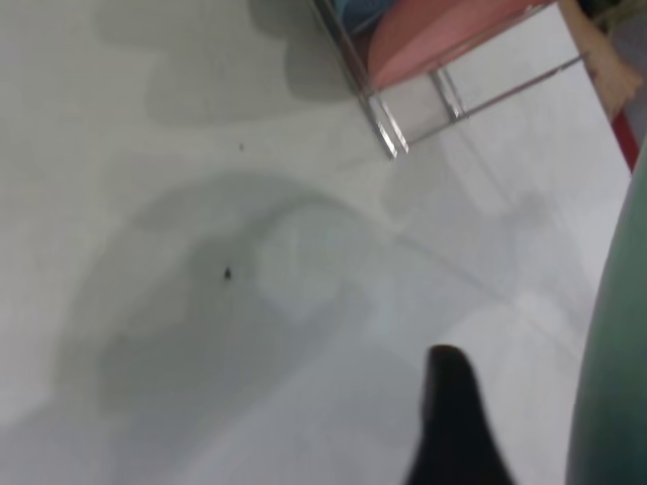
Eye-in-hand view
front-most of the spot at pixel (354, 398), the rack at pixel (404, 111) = the spot at pixel (354, 398)
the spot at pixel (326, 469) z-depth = 11.2 inches
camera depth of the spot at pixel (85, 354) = 8.8 inches
